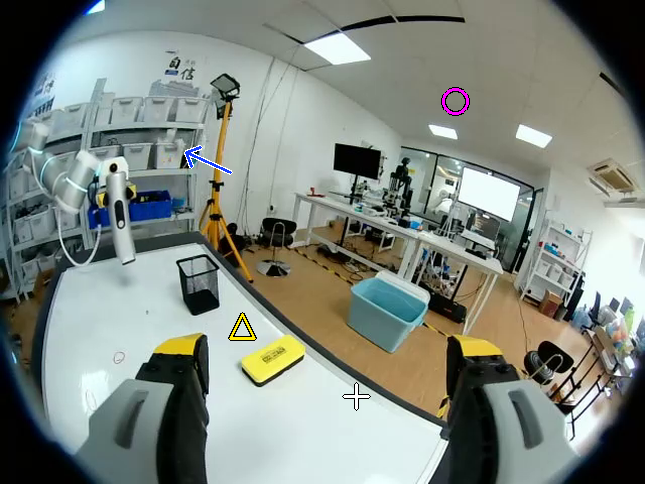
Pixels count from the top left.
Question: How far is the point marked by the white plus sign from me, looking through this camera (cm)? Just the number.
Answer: 27.8

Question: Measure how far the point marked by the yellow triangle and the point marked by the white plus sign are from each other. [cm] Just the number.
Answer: 25.4

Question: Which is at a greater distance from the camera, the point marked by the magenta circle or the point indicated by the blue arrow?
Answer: point marked by the magenta circle

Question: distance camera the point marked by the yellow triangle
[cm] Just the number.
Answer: 38.1

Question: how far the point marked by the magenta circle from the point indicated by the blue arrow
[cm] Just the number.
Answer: 366.4

